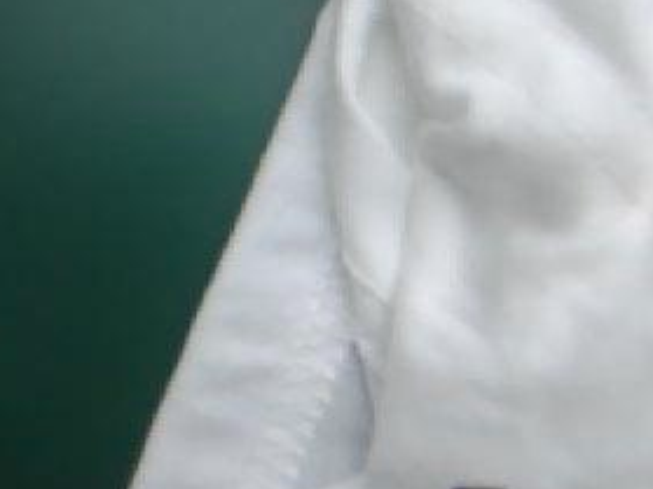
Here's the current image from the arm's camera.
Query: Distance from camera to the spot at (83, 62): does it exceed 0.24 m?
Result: no
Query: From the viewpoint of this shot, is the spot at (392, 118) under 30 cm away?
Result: yes
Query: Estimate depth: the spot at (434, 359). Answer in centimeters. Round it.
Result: 14 cm
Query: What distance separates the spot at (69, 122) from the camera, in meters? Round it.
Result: 0.13 m
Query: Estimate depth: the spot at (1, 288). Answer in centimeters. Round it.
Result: 13 cm
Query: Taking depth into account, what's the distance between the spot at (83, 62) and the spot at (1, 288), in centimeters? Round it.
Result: 3 cm
